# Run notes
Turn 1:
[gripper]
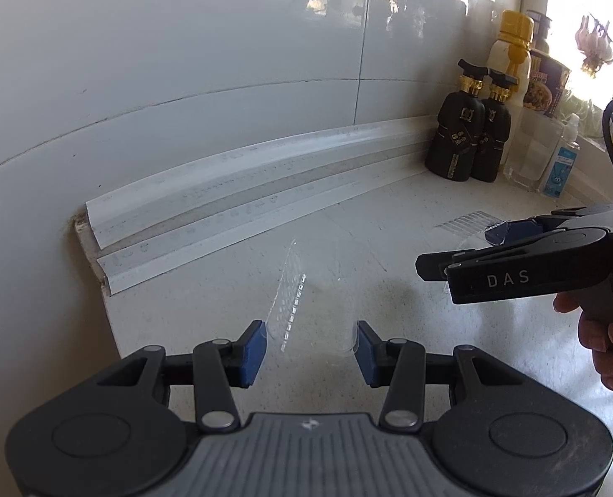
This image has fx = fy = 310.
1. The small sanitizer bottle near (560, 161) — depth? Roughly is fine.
32 centimetres
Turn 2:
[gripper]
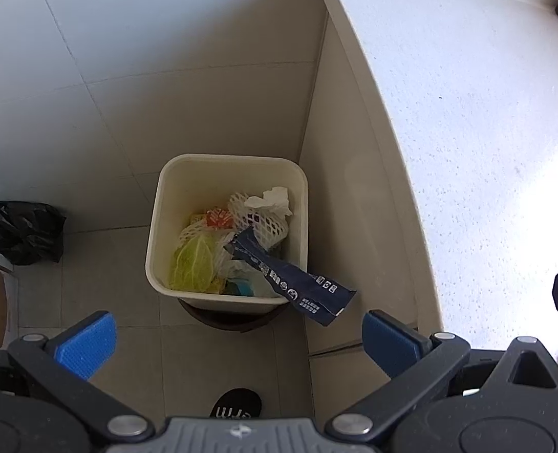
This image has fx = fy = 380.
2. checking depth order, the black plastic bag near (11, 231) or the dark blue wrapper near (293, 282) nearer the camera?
the dark blue wrapper
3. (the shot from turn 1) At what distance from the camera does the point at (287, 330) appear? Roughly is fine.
18 centimetres
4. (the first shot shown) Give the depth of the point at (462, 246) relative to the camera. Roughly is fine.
25 centimetres
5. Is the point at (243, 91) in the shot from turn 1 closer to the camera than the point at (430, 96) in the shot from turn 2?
yes
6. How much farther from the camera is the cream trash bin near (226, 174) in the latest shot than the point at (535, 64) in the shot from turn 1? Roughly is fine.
28 centimetres
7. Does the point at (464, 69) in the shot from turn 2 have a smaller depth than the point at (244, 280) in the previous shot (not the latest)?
no
